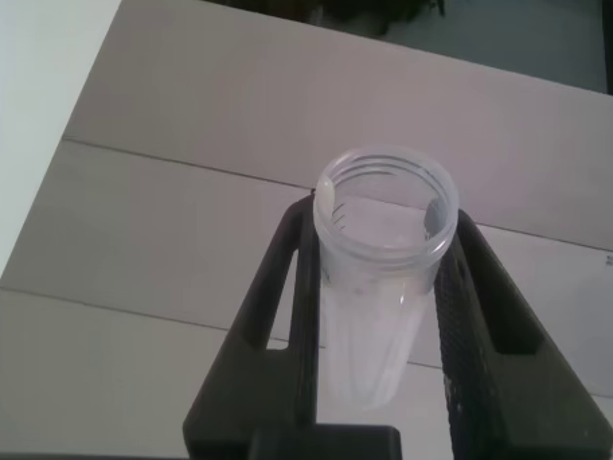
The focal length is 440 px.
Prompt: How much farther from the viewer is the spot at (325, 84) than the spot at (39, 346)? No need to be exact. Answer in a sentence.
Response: In this image, the spot at (325, 84) is behind the spot at (39, 346) by roughly 18 cm.

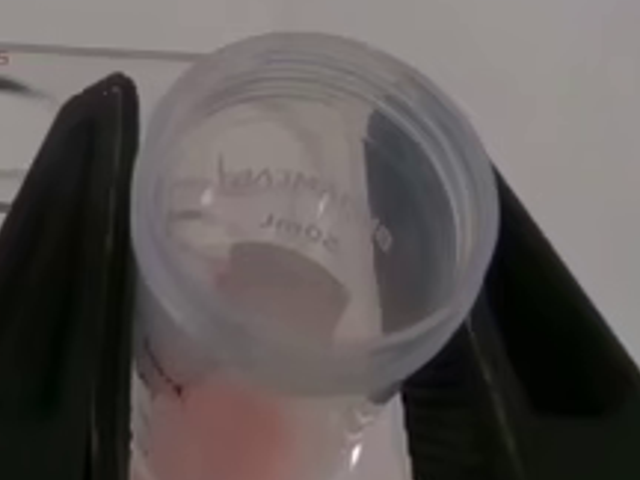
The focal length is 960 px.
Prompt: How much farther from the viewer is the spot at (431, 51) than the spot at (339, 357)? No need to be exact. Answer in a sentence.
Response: In this image, the spot at (431, 51) is behind the spot at (339, 357) by roughly 17 cm.

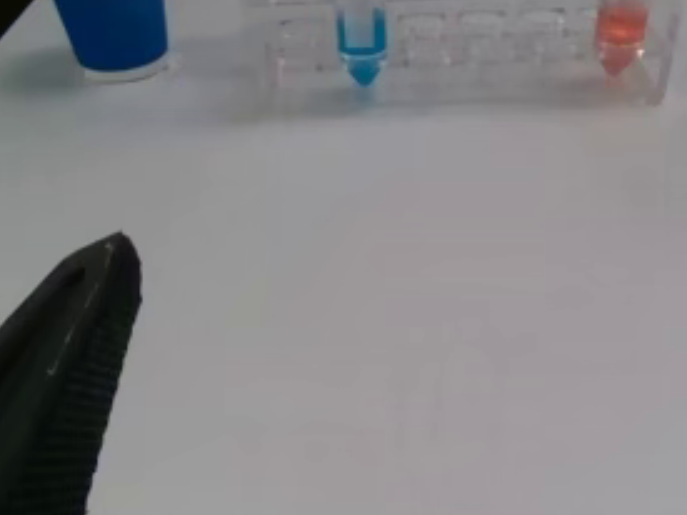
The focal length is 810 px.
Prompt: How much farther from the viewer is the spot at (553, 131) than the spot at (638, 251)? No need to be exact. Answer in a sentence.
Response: In this image, the spot at (553, 131) is behind the spot at (638, 251) by roughly 8 cm.

